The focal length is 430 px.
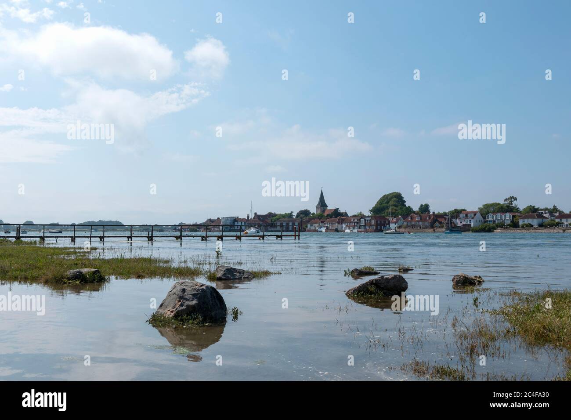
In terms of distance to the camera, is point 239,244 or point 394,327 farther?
point 239,244

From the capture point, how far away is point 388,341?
9.04 m

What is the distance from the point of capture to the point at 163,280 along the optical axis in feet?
61.7

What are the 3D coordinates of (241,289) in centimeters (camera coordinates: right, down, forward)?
(-174, 313, 1683)

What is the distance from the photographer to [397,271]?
2528 cm

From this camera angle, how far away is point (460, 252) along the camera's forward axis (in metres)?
48.4

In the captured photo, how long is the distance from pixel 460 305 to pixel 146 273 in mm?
14100

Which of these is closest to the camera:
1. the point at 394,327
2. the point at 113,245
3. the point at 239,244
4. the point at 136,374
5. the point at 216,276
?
the point at 136,374

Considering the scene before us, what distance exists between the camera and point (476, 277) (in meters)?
19.6

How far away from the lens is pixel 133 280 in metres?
18.6

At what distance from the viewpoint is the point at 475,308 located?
13.1 m

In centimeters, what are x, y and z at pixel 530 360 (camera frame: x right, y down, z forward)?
(440, 269, 768)

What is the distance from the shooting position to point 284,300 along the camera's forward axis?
46.1 ft

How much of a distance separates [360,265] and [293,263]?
15.4ft

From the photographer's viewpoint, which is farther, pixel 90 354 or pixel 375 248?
pixel 375 248

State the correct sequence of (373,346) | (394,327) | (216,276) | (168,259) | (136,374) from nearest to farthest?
(136,374)
(373,346)
(394,327)
(216,276)
(168,259)

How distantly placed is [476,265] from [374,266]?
8.27 metres

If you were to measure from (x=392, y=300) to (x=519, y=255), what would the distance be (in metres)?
34.8

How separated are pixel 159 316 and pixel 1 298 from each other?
626 centimetres

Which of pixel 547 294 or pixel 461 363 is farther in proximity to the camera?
pixel 547 294

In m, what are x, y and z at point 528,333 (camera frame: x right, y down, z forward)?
(5.26, 2.67, 9.27)

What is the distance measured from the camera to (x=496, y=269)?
2738cm

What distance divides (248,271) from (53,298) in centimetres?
959
